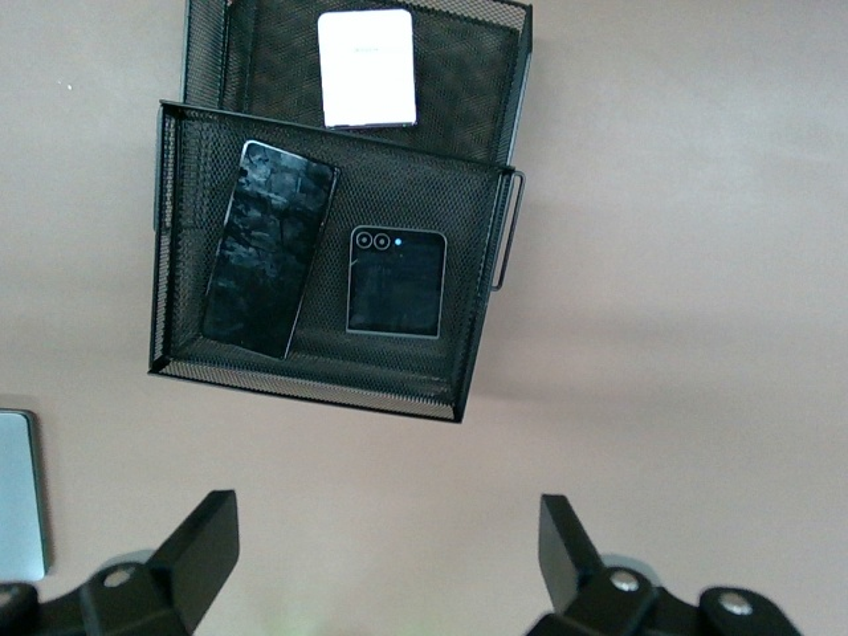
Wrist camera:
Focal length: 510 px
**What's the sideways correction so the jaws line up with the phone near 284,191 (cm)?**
9.5cm to the left

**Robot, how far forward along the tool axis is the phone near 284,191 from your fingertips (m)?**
~0.239m

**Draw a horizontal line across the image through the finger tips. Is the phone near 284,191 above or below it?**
above

